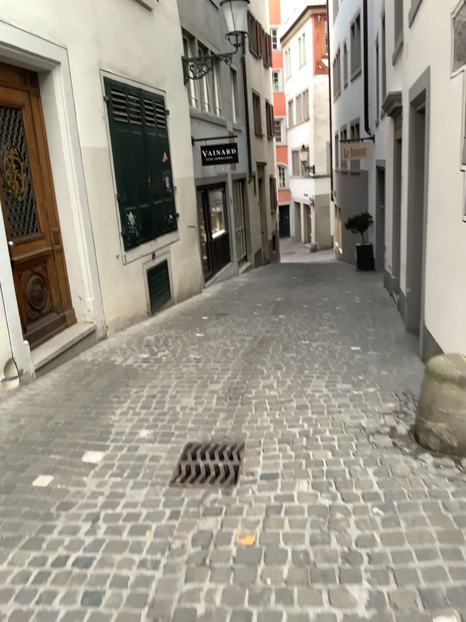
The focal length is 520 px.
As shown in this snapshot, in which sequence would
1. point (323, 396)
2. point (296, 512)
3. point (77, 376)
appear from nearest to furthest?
point (296, 512) → point (323, 396) → point (77, 376)

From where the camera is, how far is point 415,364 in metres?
4.35

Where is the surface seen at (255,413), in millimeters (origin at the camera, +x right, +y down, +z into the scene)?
(145, 722, 3629)

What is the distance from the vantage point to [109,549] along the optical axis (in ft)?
7.59

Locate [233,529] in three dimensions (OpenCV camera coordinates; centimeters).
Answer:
(0, 100, 237)

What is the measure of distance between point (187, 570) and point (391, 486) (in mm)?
1076

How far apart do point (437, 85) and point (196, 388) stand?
109 inches

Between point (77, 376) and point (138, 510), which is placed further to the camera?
point (77, 376)

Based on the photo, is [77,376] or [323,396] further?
[77,376]

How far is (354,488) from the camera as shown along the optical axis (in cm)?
259

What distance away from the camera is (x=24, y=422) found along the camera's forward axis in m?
3.65

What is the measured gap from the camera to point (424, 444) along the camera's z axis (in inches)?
112

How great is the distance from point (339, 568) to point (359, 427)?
4.12 feet

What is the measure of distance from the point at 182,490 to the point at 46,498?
71 cm

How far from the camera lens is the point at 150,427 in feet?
11.6

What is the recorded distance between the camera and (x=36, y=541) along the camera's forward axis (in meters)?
2.38

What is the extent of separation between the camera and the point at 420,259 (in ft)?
13.9

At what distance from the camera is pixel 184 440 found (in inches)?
131

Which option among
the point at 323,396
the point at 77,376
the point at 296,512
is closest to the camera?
the point at 296,512

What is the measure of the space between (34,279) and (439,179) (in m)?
3.65

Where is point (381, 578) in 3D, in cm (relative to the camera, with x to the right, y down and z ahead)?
(56, 103, 199)

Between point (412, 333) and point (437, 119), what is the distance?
81.1 inches
